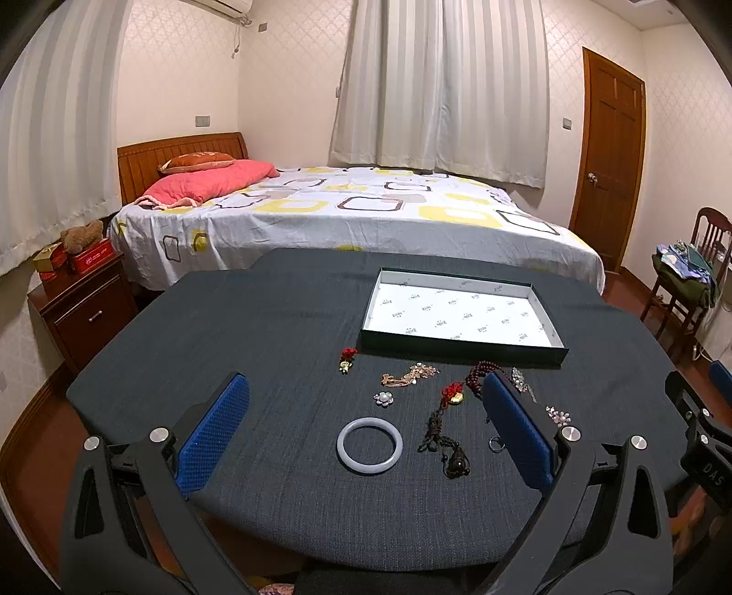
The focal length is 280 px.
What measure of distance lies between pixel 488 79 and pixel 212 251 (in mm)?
2093

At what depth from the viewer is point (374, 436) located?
0.932ft

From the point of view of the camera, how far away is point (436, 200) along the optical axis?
3.406ft

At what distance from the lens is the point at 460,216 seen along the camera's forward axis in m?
0.82

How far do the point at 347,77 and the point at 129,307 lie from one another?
2.05 meters

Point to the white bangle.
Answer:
(369, 446)

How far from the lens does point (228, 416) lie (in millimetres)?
90

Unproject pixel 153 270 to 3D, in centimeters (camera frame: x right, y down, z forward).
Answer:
(-91.7, -10.8, 95.8)

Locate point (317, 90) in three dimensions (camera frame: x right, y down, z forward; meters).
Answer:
(-0.386, -1.620, 1.773)

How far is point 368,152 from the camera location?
1.93 m

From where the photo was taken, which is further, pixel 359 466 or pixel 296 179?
pixel 296 179

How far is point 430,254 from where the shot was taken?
2.538 feet

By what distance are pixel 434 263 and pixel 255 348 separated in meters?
0.49

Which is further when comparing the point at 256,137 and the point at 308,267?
the point at 256,137

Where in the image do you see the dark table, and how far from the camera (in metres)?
(284,320), 0.463 metres

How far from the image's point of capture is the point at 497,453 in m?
0.26

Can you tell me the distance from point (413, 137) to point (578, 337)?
185.2 cm

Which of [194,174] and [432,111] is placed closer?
[194,174]

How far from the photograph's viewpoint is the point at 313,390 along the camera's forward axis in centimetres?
34.0
